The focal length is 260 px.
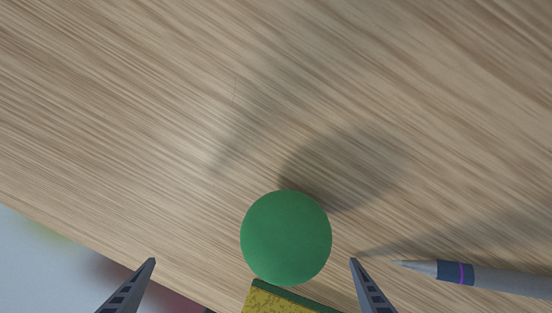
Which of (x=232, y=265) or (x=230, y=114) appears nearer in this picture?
(x=230, y=114)

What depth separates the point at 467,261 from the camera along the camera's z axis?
0.390 feet

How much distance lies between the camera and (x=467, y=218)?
10.1 centimetres

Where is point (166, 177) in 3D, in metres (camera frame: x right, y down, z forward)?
(-0.064, 0.012, 0.153)

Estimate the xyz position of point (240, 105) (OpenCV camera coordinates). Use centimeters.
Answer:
(-1.3, -1.9, 9.9)

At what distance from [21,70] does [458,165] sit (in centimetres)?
19.4

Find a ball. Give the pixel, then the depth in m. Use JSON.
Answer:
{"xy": [286, 238], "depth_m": 0.095}

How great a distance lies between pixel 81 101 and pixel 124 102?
28 mm

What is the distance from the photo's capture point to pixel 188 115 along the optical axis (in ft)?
0.366

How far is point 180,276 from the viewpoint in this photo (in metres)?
0.291

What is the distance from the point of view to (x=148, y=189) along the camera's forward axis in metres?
0.171

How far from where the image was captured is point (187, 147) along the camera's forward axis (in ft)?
0.416

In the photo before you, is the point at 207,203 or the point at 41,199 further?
the point at 41,199

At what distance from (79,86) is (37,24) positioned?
27mm

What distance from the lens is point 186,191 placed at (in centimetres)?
15.7

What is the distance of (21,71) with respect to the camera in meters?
0.128

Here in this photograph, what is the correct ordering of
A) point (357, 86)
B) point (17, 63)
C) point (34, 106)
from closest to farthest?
point (357, 86) → point (17, 63) → point (34, 106)
